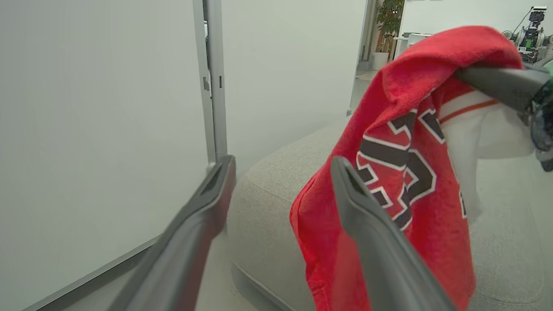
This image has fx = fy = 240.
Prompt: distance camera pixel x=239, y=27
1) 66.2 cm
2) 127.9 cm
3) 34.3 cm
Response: 1

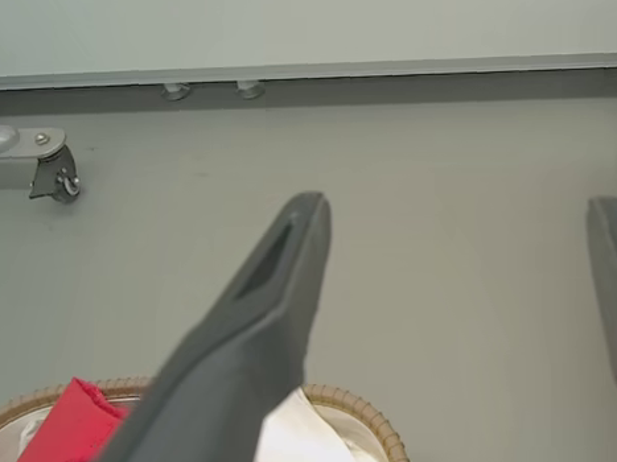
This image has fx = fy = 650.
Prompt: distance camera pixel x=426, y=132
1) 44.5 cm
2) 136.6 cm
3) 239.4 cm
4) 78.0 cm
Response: 4

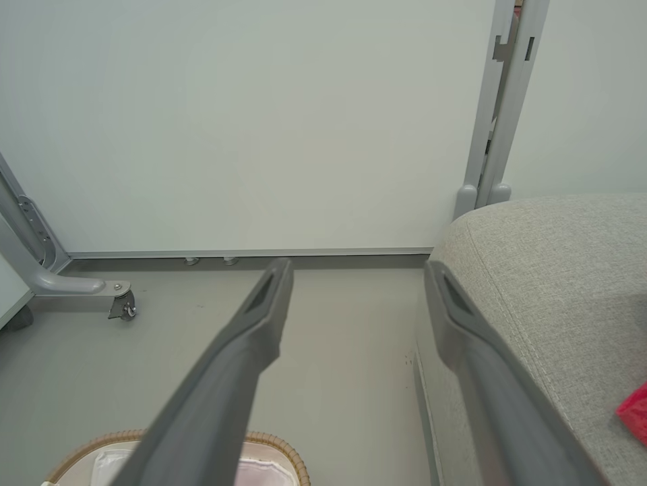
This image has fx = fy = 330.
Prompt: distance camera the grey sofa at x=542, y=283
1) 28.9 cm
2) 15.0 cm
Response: 1

